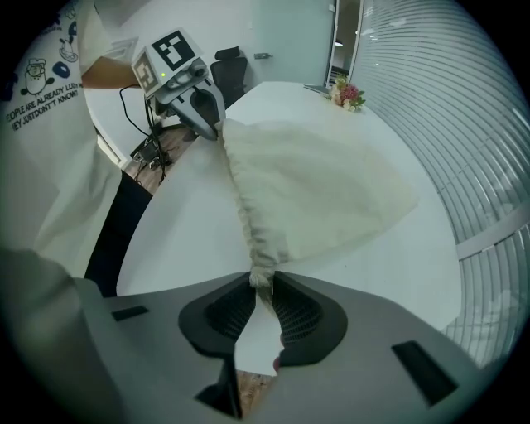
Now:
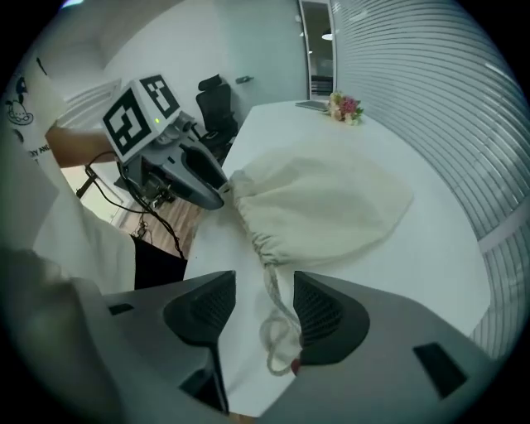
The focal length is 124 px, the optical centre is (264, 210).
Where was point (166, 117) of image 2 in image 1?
[175, 68]
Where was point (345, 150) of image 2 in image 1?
[330, 125]
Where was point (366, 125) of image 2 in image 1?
[365, 115]
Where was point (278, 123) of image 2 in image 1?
[278, 97]
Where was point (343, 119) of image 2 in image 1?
[342, 104]
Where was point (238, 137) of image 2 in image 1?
[236, 102]
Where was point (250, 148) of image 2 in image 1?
[243, 111]
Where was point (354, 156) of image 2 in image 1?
[336, 130]
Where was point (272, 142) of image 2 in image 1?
[264, 109]
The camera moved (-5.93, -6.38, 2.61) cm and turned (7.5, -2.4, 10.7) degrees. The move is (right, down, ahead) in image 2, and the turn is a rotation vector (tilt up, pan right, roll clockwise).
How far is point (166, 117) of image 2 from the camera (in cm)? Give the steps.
In image 1: (175, 68)
Lens distortion: too large to triangulate
Estimated depth ≈ 10.6 cm
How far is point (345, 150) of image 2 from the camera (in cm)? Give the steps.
In image 1: (330, 125)
Lens distortion: too large to triangulate
Estimated depth ≈ 25.5 cm
